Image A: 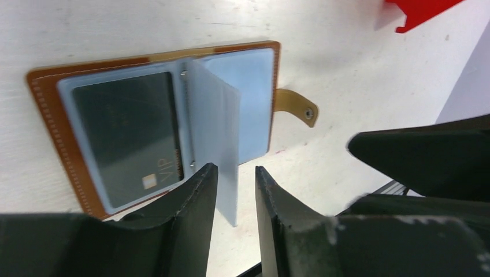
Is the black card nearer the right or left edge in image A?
left
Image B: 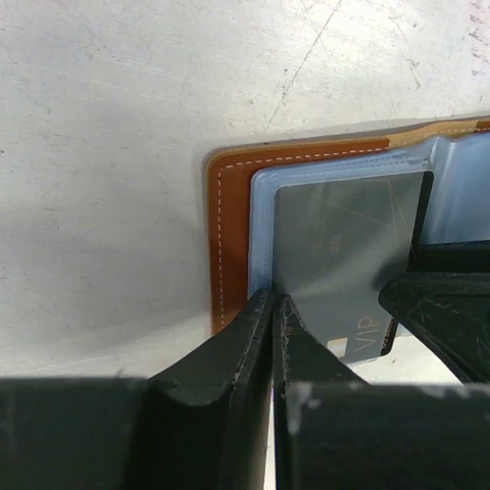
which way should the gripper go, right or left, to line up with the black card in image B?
right
